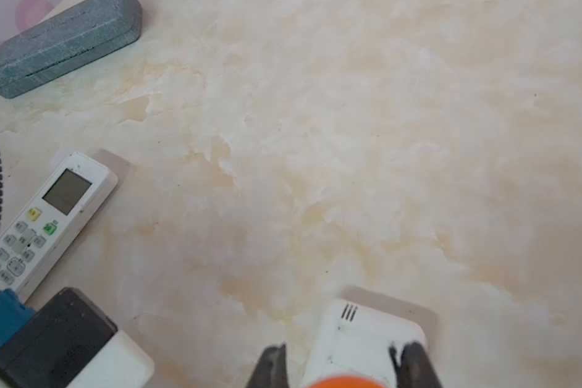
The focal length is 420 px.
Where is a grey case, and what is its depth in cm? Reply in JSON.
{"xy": [100, 25], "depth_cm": 41.1}
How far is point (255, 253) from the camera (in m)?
0.261
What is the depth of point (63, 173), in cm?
32.8
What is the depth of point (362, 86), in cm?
31.3
